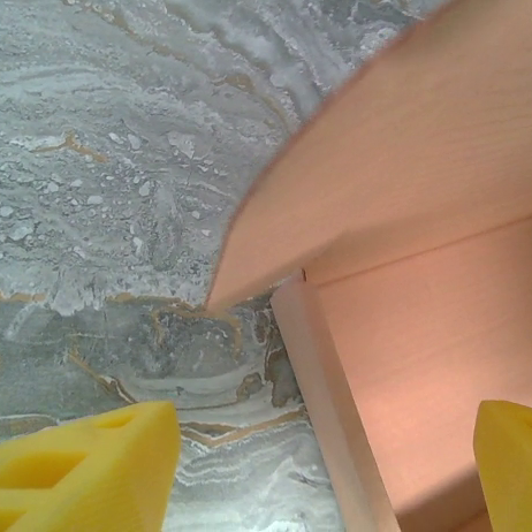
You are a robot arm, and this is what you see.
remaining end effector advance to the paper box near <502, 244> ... 112 mm
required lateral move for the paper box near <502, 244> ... right
